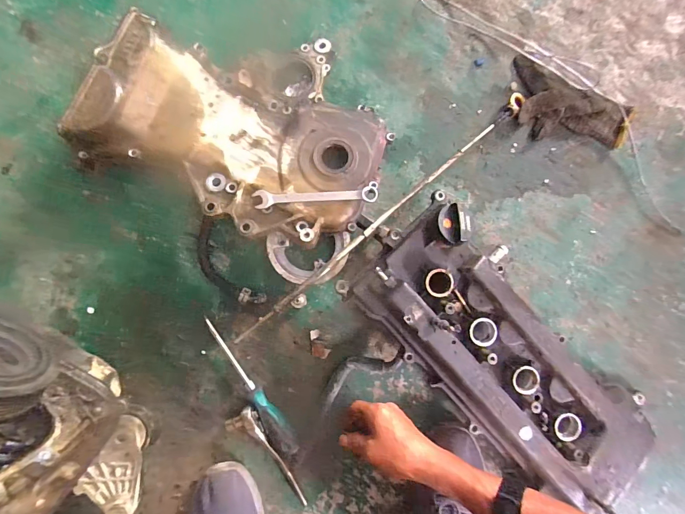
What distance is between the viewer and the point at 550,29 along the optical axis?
0.576 meters

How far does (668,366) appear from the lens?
558mm

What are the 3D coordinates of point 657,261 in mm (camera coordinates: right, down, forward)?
(486, 6, 555)

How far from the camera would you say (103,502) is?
0.481m

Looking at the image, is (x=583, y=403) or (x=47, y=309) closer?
(x=583, y=403)

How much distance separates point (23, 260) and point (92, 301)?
0.128 meters

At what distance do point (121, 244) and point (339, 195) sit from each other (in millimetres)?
341

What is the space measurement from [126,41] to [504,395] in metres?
0.678

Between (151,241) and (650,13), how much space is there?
0.859m

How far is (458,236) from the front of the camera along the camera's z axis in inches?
17.59

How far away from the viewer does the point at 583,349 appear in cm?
55.8

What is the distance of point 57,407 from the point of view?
0.407 meters

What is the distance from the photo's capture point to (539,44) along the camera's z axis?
1.891ft

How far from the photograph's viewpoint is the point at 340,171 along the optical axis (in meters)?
0.489

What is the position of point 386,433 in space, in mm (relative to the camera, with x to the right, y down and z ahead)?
(49, 200, 408)

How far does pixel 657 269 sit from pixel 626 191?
12.9cm

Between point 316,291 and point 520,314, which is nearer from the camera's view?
point 520,314

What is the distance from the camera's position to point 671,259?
0.552 m

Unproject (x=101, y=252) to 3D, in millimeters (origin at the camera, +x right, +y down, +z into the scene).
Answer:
(-362, -6, 541)

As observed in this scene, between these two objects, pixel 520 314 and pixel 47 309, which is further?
pixel 47 309

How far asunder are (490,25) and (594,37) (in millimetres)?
158
